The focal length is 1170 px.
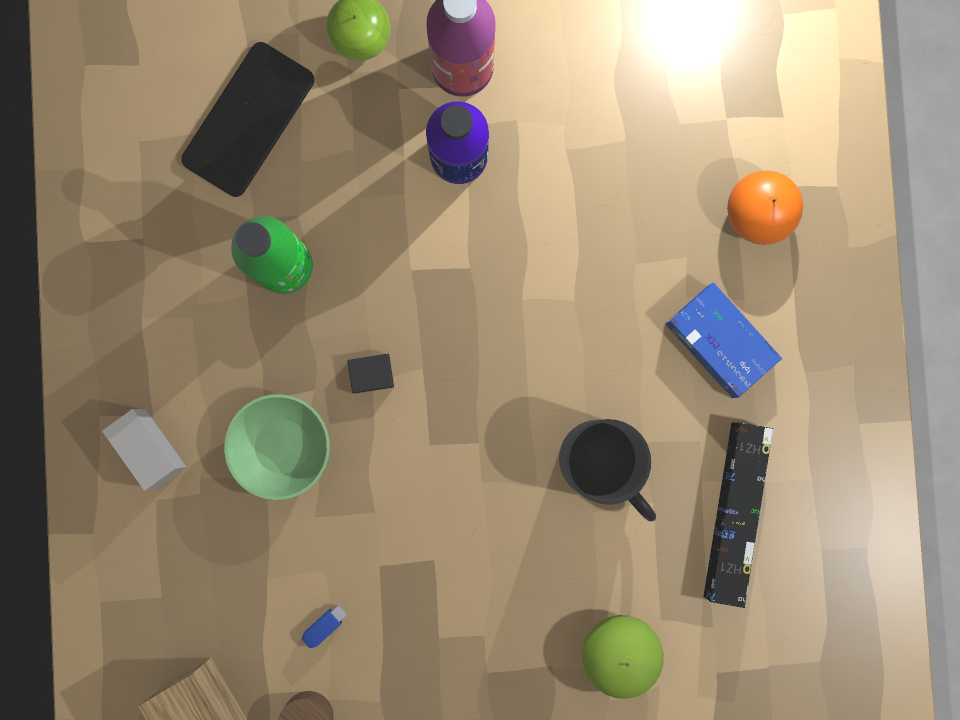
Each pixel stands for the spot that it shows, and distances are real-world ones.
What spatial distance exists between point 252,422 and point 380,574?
20.7cm

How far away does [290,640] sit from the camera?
47.94 inches

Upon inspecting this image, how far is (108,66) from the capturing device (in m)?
1.251

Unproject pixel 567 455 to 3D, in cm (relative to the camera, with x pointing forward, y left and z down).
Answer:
(113.1, -8.5, 9.2)

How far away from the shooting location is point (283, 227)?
1.112 meters

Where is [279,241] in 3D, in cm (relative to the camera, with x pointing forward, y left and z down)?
(109.5, 18.8, -11.1)

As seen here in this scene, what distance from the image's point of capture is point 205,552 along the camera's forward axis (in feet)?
4.011

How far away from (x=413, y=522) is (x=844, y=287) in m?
0.519

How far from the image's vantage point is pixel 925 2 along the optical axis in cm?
196.3

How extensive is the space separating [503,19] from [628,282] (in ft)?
1.026

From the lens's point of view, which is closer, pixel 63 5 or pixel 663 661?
pixel 663 661

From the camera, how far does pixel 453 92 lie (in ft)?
4.065

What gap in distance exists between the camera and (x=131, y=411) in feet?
3.886

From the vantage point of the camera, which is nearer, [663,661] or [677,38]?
[663,661]

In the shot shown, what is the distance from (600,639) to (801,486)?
0.888 feet

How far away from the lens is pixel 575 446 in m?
1.226
